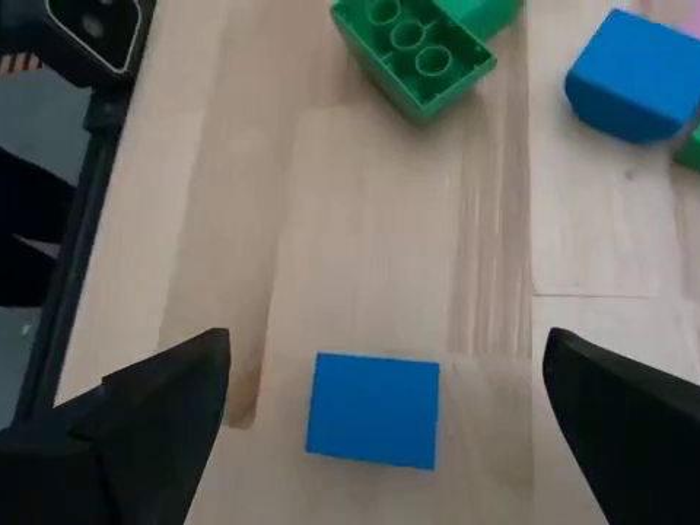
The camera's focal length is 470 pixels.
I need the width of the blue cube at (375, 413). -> 0.04 meters.
